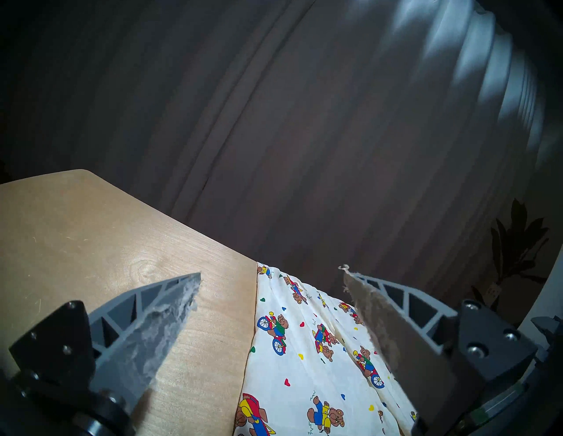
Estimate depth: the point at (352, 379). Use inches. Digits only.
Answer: 11.0
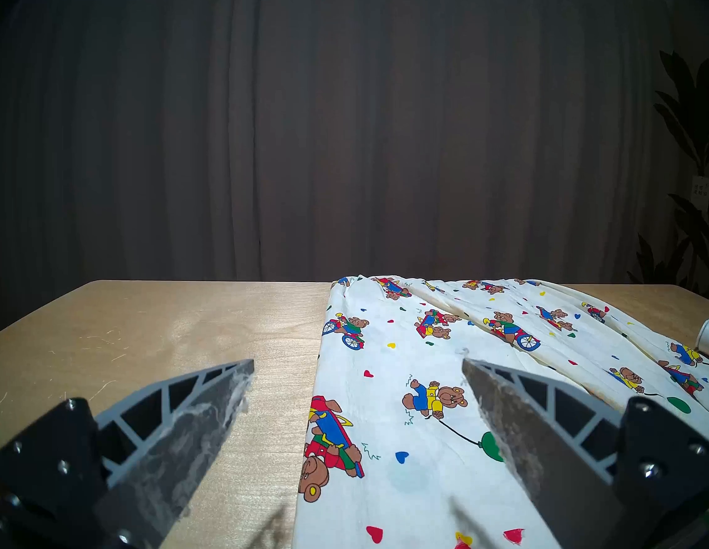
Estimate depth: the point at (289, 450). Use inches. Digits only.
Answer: 7.2
